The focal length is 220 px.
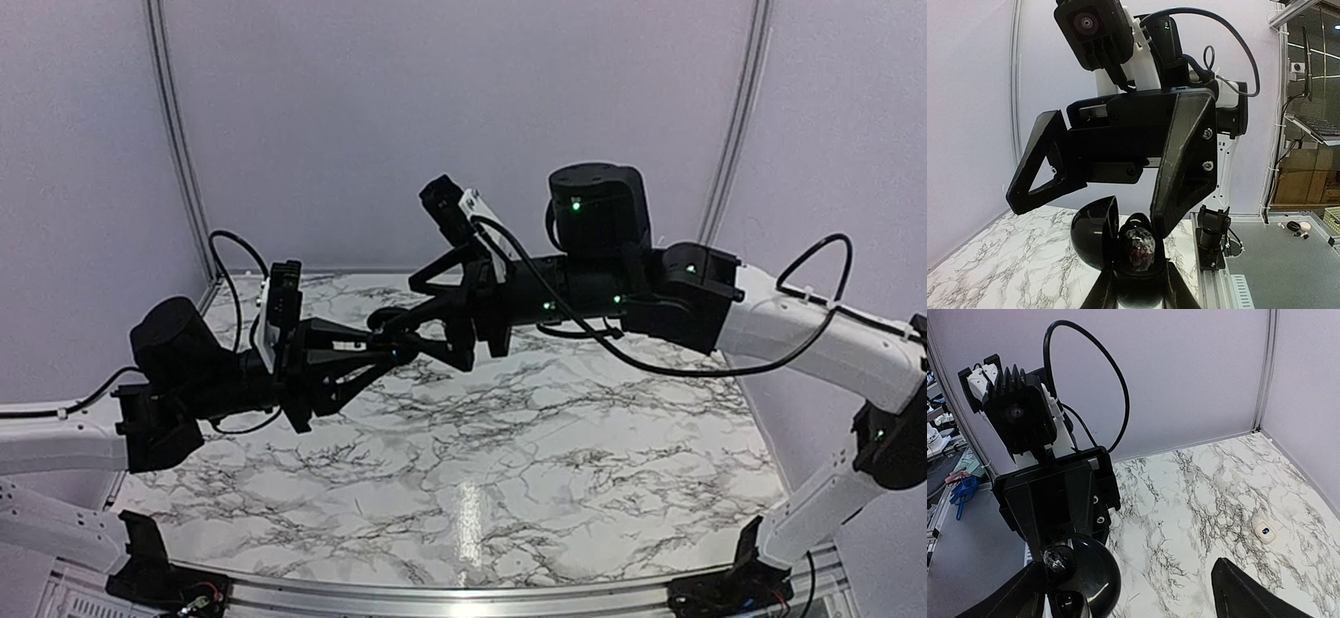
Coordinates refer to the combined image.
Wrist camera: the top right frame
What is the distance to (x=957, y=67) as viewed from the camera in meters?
0.486

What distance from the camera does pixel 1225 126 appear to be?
18.44 inches

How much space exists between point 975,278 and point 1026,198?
1.730 ft

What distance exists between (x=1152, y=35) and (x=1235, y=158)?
64.0 centimetres

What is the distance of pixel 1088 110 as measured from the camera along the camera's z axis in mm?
164

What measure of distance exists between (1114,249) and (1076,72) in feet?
2.543

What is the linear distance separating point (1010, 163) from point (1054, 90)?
0.365 m

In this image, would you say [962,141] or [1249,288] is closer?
[1249,288]

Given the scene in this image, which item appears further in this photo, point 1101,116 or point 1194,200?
point 1101,116

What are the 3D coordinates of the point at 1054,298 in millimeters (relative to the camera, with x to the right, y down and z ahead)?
(-186, 312, 393)

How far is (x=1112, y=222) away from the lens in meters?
0.089

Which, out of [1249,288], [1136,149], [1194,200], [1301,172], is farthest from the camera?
[1301,172]

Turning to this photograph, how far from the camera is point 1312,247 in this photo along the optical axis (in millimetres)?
512

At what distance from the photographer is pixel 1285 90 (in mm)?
605

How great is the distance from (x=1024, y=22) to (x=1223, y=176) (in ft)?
3.097

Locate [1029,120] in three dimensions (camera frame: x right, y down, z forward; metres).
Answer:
(-0.448, -0.158, 0.816)

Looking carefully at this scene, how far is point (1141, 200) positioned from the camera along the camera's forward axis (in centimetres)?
81.4

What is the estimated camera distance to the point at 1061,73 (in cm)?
74.4

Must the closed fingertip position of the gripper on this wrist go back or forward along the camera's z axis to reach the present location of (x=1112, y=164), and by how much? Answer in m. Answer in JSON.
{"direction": "forward", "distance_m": 0.075}

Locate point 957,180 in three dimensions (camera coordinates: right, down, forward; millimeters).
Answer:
(-584, 70, 535)

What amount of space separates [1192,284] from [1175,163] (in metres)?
0.478

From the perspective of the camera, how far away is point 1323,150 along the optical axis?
2076mm

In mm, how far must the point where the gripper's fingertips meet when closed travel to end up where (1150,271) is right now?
23

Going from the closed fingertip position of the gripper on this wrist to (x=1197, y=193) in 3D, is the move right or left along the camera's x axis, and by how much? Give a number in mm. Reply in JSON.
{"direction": "right", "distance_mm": 33}

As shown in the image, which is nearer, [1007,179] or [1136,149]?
[1136,149]

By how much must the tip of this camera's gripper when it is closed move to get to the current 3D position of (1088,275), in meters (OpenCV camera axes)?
(-0.124, 0.237, 0.387)

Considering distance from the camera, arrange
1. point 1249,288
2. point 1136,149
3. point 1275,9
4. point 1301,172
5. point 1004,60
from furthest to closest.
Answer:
1. point 1301,172
2. point 1004,60
3. point 1275,9
4. point 1249,288
5. point 1136,149
